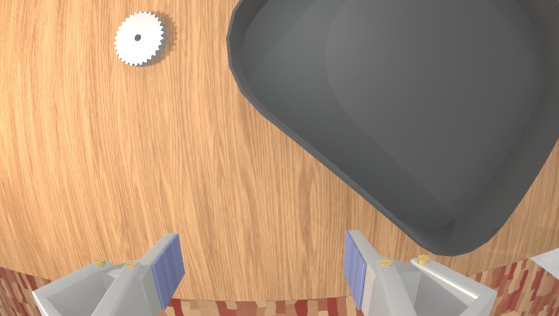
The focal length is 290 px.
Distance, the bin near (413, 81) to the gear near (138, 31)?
Approximately 25.2 centimeters.
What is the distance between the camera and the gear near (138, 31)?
Its depth is about 22.4 centimeters.
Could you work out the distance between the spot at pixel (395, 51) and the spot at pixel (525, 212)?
Somewhere around 25.7 centimeters.
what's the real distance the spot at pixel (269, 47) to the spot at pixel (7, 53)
It's about 34.2 centimeters.
